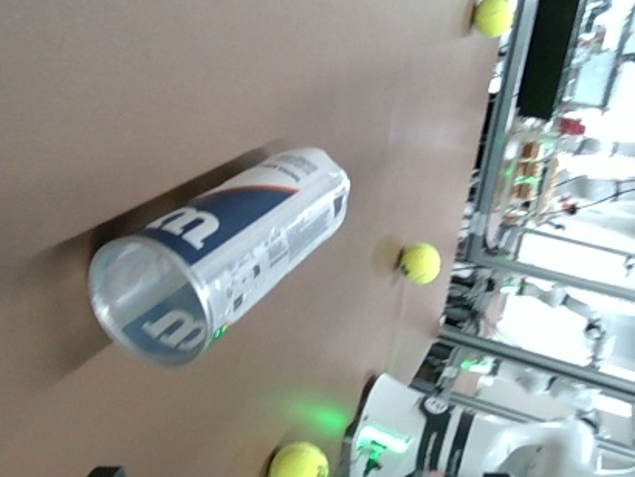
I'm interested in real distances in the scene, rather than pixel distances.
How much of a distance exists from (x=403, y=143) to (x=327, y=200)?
1.458 ft

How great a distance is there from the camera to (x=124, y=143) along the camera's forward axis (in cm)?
32.9

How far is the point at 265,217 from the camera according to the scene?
14.40 inches

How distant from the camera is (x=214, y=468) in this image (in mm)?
524

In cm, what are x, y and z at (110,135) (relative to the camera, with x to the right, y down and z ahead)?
(-10.6, -5.3, 31.8)

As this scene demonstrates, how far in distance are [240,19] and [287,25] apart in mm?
68

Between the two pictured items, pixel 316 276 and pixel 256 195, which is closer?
pixel 256 195

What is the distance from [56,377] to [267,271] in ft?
0.419

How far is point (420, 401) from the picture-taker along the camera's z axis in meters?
0.991

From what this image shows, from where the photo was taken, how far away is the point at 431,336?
157.4 centimetres

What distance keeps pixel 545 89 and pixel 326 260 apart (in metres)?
1.611

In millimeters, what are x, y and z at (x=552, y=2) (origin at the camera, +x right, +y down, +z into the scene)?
(736, -739, 1894)

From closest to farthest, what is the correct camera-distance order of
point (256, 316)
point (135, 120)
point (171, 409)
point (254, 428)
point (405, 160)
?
point (135, 120) < point (171, 409) < point (256, 316) < point (254, 428) < point (405, 160)

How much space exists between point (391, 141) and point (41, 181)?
56.1cm

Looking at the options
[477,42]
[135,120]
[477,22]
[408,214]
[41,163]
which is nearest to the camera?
[41,163]

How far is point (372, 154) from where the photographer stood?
73.1 centimetres

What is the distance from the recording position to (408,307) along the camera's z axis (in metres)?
1.179

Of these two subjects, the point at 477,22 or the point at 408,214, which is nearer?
the point at 408,214

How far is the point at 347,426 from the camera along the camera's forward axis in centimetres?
95.3

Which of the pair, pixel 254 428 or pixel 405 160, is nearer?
pixel 254 428

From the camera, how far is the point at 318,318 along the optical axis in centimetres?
69.0

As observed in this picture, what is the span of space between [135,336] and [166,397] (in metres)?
0.111

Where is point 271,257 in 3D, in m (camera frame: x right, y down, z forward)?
(-0.027, 0.012, 0.362)
